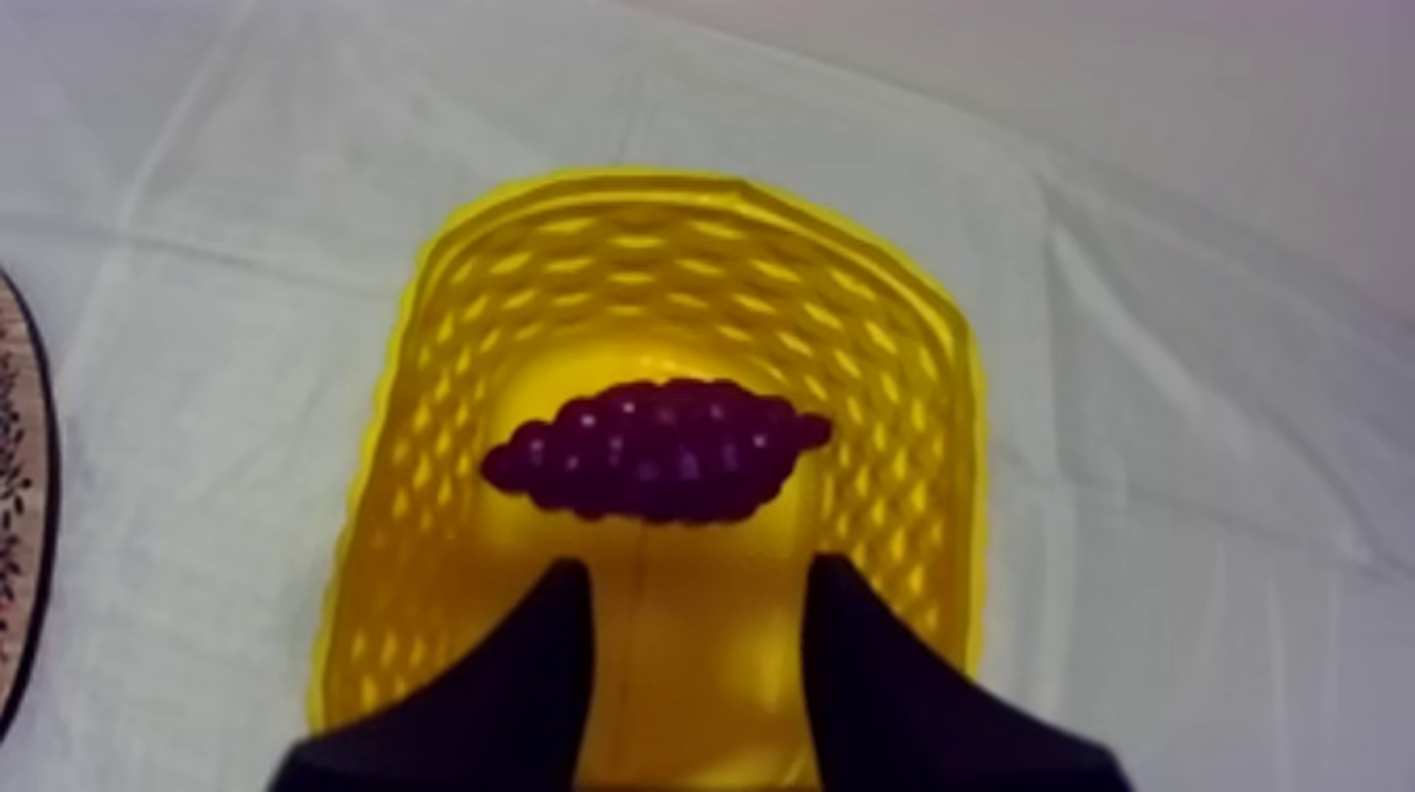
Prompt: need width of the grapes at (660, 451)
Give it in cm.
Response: 4.8

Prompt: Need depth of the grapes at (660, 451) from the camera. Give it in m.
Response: 0.272

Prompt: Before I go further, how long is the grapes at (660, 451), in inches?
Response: 4.4

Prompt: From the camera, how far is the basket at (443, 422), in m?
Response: 0.255

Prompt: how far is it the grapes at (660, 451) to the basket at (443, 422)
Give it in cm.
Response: 7.2

